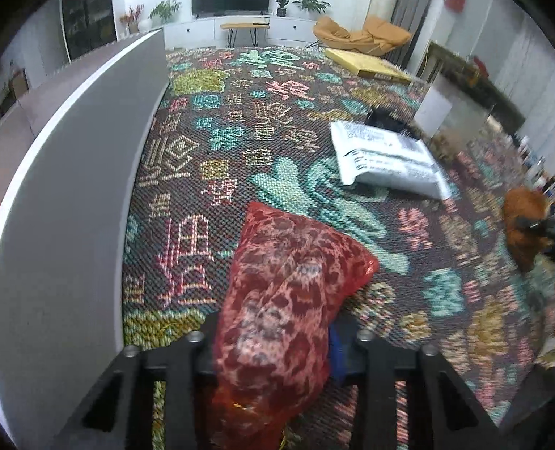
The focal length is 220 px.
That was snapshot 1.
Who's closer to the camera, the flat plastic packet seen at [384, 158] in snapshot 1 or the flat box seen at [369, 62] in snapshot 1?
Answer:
The flat plastic packet.
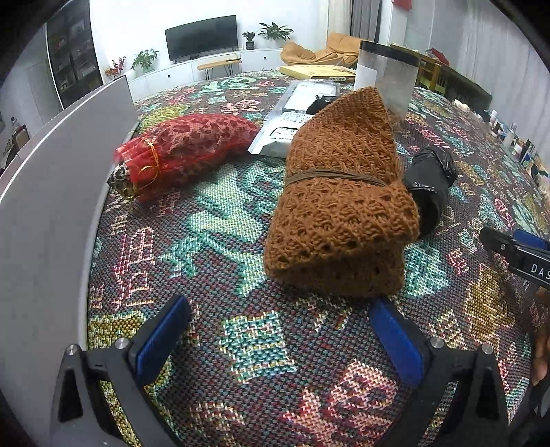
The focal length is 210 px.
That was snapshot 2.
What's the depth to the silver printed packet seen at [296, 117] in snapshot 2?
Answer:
19.7 centimetres.
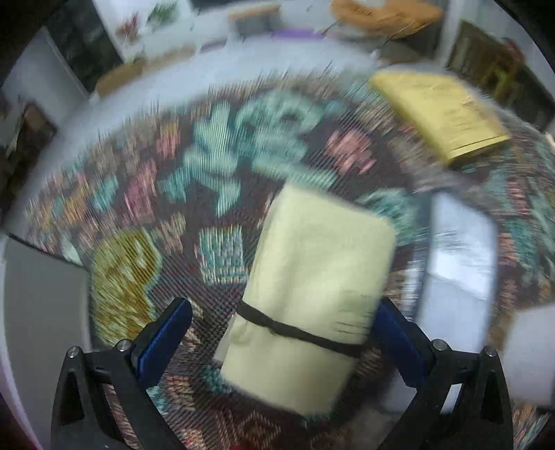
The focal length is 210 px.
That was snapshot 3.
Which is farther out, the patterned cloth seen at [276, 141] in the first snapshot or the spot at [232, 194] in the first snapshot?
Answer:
The patterned cloth seen at [276, 141] in the first snapshot.
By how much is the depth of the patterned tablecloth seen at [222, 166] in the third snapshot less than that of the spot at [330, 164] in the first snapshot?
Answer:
6.1 centimetres.
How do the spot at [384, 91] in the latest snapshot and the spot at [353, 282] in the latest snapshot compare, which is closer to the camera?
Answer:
The spot at [353, 282] in the latest snapshot.
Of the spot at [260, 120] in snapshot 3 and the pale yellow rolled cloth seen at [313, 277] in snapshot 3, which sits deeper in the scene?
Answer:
The spot at [260, 120] in snapshot 3.
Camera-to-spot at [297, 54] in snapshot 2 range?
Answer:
153.4 centimetres.
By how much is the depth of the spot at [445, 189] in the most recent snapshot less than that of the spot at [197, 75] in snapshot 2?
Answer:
179.9 centimetres.
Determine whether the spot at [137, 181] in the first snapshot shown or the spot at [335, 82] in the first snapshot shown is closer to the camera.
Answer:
The spot at [137, 181] in the first snapshot shown.
